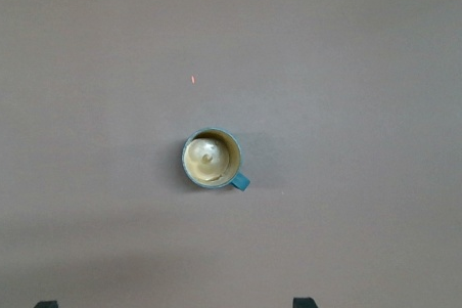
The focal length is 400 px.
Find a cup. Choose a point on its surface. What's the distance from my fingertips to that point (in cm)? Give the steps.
Where the fingertips would meet: pixel (176, 306), depth: about 16.4 cm
Cup: pixel (211, 152), depth: about 62.5 cm
Ahead = object depth - fingertip depth = 62.5 - 16.4 = 46.1 cm
Right of the fingertips: about 2.4 cm
Down from the fingertips: about -7.4 cm
Distance = sqrt(ahead^2 + right^2 + down^2) = sqrt(46.1^2 + 2.4^2 + (-7.4)^2) = 46.8 cm
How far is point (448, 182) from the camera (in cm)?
64.4
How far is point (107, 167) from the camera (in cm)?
61.9
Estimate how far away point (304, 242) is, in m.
0.631
